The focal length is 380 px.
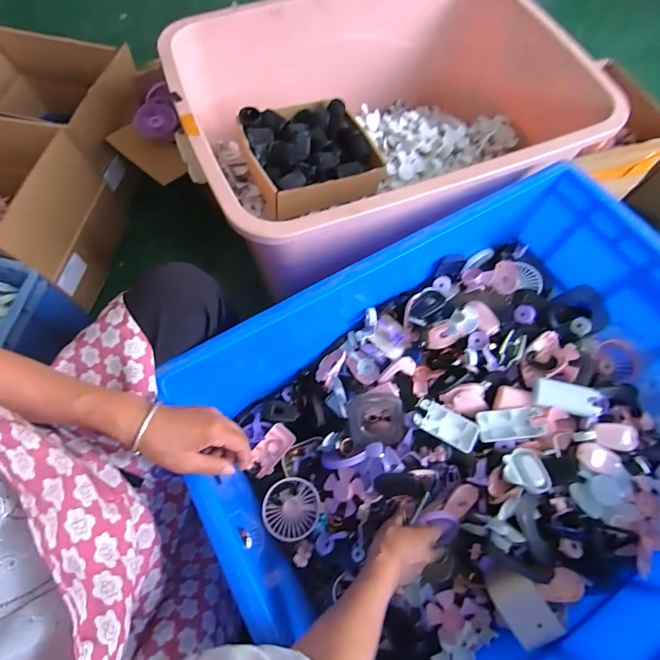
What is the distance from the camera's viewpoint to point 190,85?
0.699 metres

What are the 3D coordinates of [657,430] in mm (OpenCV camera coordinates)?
(502, 155, 583)

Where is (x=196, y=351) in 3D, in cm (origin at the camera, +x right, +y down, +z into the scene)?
(-15.8, 2.5, 45.2)

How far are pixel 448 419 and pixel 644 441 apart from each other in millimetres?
289

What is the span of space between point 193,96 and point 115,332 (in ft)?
1.754

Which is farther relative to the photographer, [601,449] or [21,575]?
[601,449]

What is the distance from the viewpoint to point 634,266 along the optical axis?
0.585 meters

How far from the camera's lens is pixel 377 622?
0.354 m

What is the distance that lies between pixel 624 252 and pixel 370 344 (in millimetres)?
417

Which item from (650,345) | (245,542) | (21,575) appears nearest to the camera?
(21,575)

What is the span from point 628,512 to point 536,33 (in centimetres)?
83.8

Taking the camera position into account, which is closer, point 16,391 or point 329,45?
point 16,391

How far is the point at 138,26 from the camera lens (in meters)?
1.347

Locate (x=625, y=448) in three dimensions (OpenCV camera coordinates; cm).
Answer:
(42.9, 17.1, 55.2)

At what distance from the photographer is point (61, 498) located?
0.254 metres

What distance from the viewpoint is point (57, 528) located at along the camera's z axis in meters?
0.243

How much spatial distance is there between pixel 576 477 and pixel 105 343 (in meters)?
0.638

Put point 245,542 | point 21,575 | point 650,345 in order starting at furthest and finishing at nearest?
point 650,345 → point 245,542 → point 21,575

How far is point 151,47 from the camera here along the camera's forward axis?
140.1 cm

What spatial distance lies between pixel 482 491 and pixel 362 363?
0.267 m

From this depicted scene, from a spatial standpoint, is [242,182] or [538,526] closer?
[538,526]

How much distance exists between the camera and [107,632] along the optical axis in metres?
0.224

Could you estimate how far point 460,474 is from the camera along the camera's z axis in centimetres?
59.8
